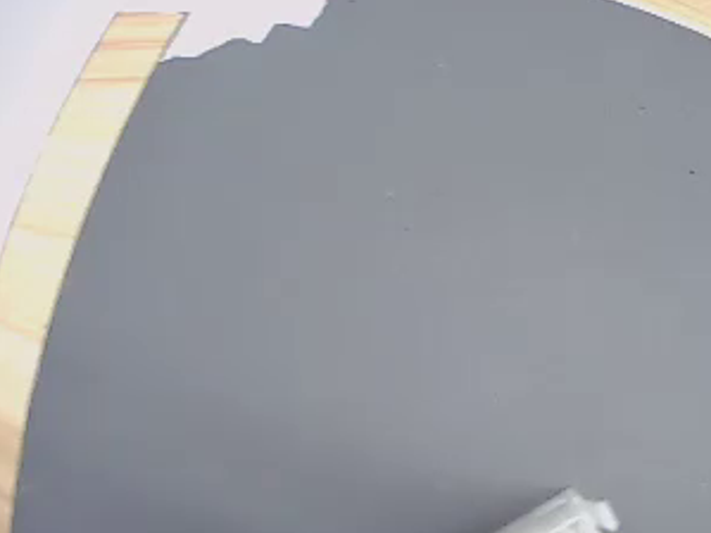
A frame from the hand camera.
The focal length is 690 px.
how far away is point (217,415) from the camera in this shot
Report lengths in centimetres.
14.5 cm
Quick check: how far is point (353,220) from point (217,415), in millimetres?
52 mm
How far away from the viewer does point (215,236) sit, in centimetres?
15.5 cm
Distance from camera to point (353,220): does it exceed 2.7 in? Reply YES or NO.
YES
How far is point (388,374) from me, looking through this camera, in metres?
0.140 m
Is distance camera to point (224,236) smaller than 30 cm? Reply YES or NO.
YES
